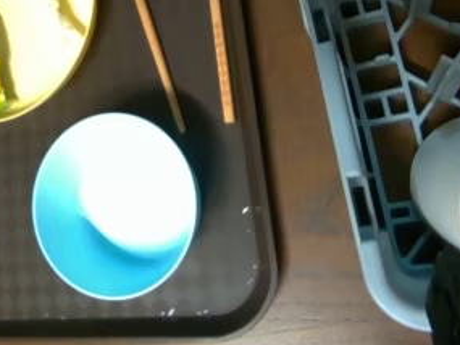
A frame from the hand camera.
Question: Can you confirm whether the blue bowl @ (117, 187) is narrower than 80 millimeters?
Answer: No

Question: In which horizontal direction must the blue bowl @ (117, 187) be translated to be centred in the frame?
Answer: Right

